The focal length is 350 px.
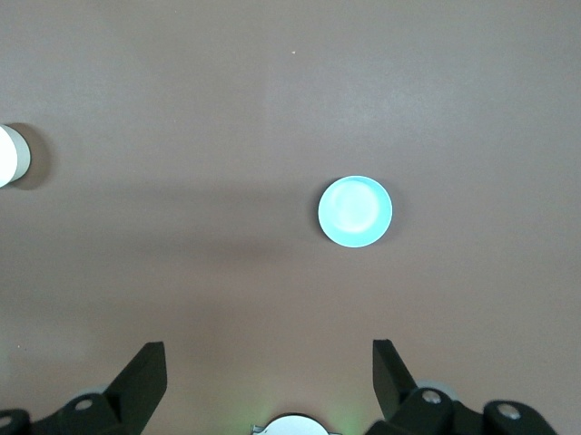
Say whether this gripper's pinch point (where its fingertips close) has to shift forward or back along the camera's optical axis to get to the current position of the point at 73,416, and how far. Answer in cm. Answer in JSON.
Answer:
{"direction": "back", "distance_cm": 6.5}

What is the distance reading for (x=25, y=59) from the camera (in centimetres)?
60.0

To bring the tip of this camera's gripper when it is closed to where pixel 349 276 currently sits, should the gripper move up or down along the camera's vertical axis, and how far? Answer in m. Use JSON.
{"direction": "down", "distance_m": 0.047}

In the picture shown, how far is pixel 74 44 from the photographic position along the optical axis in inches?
23.18

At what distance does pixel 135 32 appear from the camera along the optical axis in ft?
1.895

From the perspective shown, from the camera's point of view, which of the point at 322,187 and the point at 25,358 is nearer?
the point at 322,187

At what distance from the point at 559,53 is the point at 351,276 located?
1.603 feet

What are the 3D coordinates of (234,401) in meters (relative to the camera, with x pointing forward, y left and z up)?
(0.730, 0.121, -0.383)

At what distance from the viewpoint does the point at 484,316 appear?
64.8 centimetres

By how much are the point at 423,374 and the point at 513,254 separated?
0.939 ft

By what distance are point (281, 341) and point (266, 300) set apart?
0.091 m

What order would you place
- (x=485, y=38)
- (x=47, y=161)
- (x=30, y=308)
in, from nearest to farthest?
1. (x=485, y=38)
2. (x=47, y=161)
3. (x=30, y=308)

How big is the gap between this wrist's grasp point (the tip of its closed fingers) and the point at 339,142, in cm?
48.0

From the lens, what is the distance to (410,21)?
546 millimetres

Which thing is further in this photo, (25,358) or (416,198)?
(25,358)

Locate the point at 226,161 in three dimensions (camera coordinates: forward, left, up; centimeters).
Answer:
(61.6, 11.6, 10.0)

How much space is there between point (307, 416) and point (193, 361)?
0.260 meters

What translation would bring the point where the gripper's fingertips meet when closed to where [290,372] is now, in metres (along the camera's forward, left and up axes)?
(0.540, -0.005, -0.248)

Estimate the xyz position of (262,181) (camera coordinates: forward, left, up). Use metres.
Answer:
(0.620, 0.053, 0.066)

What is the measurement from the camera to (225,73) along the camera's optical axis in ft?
1.913

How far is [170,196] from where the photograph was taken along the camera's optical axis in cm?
63.8

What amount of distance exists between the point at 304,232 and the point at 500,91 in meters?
0.396

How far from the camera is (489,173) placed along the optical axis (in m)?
0.590

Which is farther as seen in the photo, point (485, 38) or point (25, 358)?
point (25, 358)

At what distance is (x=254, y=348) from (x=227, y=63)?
530 millimetres

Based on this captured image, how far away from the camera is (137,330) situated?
2.318 feet

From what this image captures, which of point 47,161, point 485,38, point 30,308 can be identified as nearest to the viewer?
point 485,38
